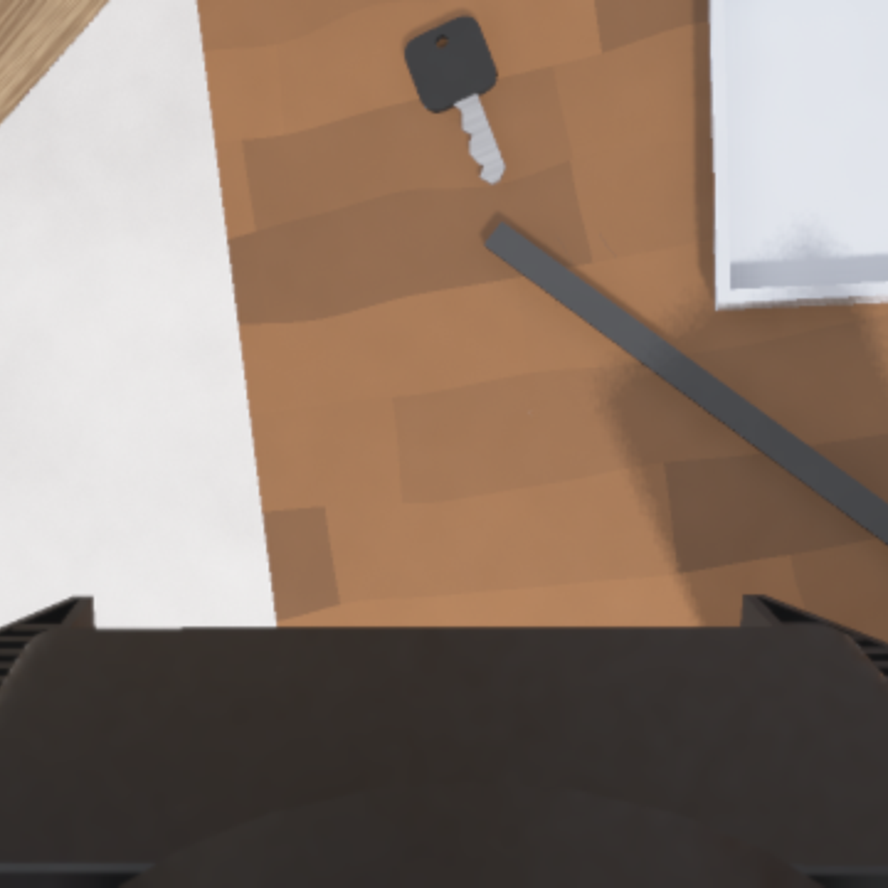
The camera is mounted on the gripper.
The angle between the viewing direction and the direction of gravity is 11 degrees.
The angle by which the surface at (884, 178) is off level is 0 degrees.
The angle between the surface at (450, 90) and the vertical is 89 degrees.
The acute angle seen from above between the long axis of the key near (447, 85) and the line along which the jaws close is 70 degrees.
